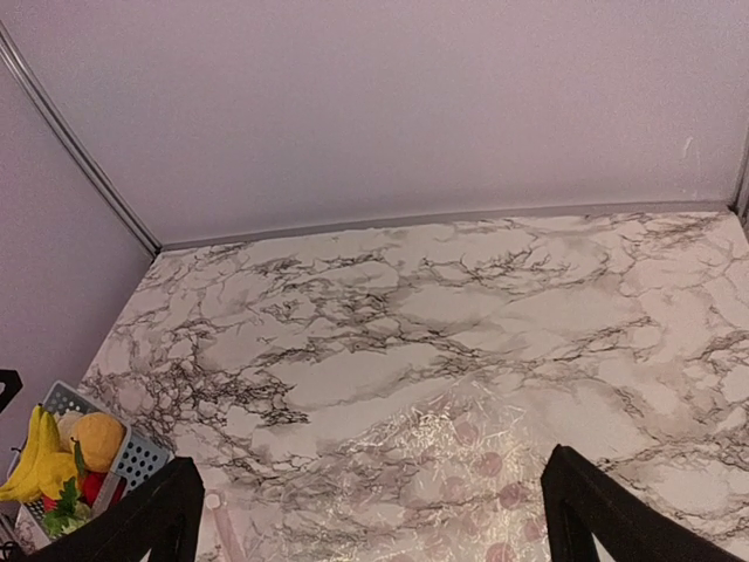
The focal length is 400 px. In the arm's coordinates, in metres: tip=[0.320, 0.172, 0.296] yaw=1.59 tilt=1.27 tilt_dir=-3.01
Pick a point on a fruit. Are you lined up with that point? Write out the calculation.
Fruit: pixel (100, 433)
Going straight down, the gripper lands at: (476, 556)
Gap right in the image ≈ -0.393 m
Gap up in the image ≈ 0.110 m
Image right, in the arm's axes = (cos(yaw), sin(yaw)) = (cos(1.59), sin(1.59)) = (-0.019, 1.000)
Image up, in the arm's axes = (-sin(yaw), cos(yaw)) = (-1.000, -0.019)
Move = gap right × image right + gap up × image up = -0.393 × (-0.019, 1.000) + 0.110 × (-1.000, -0.019) = (-0.103, -0.395) m
Target = tip + move = (0.320, 0.172) + (-0.103, -0.395) = (0.217, -0.223) m
Distance to move = √((-0.103)² + (-0.395)²) = 0.408 m
Lined up (within 0.02 m)? 0.408 ≥ 0.02, so no
